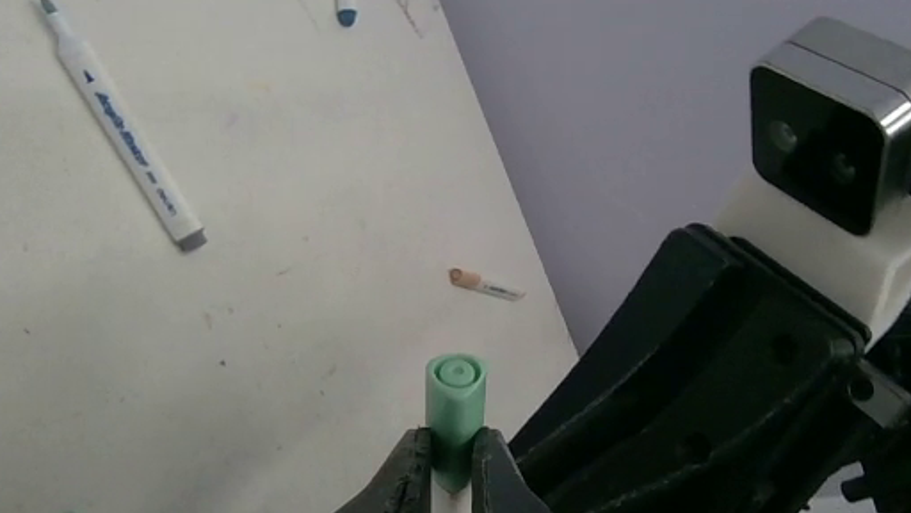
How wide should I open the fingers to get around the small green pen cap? Roughly 11 millimeters
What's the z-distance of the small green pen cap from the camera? Roughly 136 millimeters
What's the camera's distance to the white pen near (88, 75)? Roughly 278 millimeters
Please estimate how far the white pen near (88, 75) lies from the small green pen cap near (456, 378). Roughly 240 millimeters
